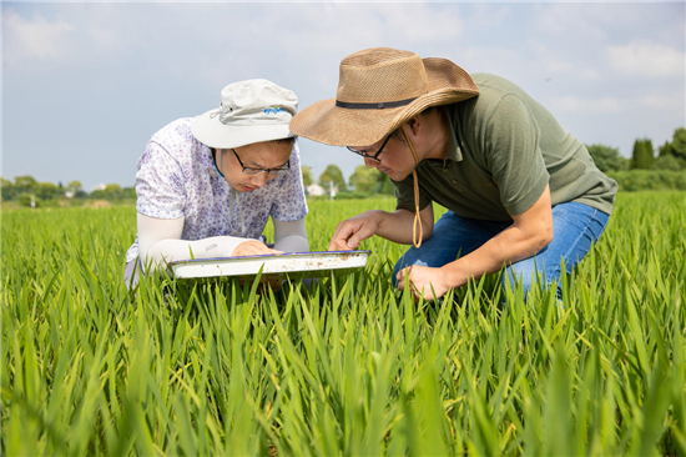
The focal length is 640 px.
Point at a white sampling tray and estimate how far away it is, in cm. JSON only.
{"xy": [272, 265], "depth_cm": 129.7}
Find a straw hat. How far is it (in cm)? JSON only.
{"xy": [381, 95], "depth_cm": 141.8}
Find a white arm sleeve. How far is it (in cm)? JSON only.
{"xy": [172, 245], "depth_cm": 157.2}
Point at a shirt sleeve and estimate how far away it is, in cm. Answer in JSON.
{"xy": [515, 155], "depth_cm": 144.0}
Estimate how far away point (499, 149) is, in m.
1.449
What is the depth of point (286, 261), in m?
1.297
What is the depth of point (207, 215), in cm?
177.9
